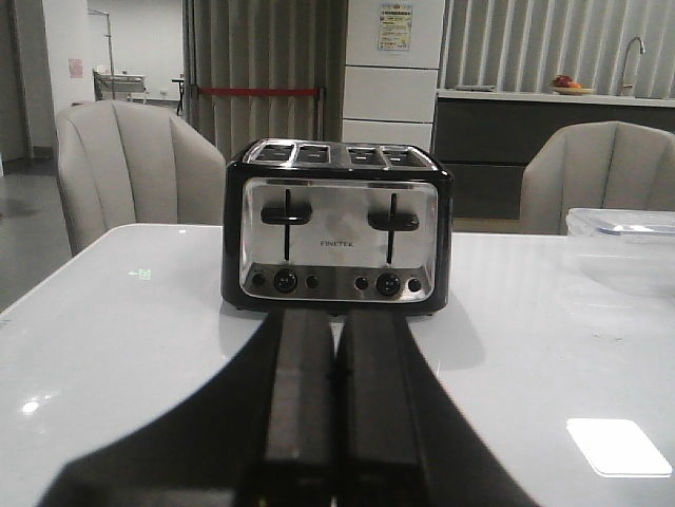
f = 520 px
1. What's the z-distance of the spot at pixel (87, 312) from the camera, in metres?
Approximately 0.585m.
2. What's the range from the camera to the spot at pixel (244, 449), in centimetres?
Approximately 6.9cm.
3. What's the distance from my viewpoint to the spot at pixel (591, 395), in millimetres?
Approximately 475mm.
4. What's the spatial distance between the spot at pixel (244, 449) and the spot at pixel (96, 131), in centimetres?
Approximately 155.4cm.
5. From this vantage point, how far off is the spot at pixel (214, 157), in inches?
Approximately 64.4in.
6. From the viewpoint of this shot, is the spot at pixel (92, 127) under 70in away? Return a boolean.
True
